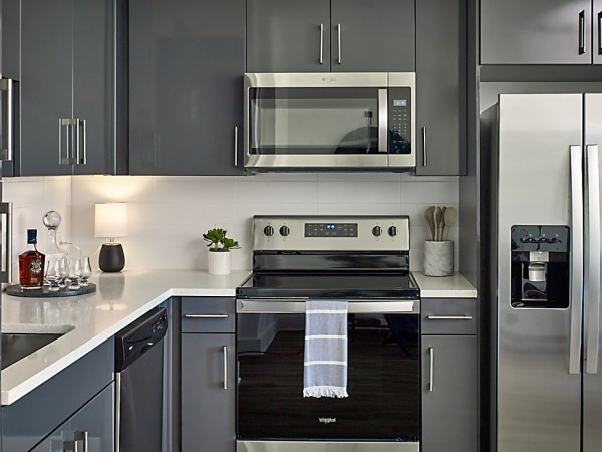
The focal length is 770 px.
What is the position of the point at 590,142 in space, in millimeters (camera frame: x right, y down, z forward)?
(1068, -309, 2837)

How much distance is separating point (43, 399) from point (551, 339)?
189cm

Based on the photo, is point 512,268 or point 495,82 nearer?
point 512,268

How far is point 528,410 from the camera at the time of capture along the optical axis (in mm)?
2900

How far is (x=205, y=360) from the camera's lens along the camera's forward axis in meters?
3.08

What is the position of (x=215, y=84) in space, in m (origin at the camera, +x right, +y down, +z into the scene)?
(-0.37, -0.61, 3.34)

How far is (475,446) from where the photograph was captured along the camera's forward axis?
120 inches

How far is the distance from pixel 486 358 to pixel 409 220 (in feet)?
2.64

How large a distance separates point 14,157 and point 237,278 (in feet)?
4.06

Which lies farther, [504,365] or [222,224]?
[222,224]

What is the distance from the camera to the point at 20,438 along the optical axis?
157cm

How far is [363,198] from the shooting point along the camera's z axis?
3.65 metres

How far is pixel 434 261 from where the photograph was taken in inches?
137

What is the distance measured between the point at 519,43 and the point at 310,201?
1.18 meters

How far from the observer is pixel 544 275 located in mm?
2889

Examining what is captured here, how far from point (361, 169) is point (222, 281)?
760mm

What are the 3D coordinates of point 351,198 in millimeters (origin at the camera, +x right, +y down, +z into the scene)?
(240, -130, 3656)

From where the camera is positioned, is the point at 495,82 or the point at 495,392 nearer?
the point at 495,392

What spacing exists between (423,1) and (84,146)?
1.53 meters

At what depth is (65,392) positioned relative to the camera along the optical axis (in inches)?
74.0

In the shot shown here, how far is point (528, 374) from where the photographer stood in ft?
9.49
